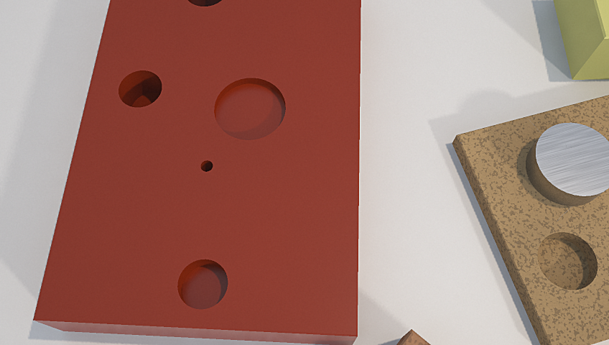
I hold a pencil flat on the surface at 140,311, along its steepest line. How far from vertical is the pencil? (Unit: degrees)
90

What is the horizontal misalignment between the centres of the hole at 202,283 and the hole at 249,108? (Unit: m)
0.080

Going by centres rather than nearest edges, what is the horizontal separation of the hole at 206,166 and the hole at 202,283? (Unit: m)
0.050

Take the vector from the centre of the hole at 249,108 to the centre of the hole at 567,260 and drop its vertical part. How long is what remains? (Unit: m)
0.152

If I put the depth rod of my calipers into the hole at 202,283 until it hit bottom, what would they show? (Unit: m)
0.009

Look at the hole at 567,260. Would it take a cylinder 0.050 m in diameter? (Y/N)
N.

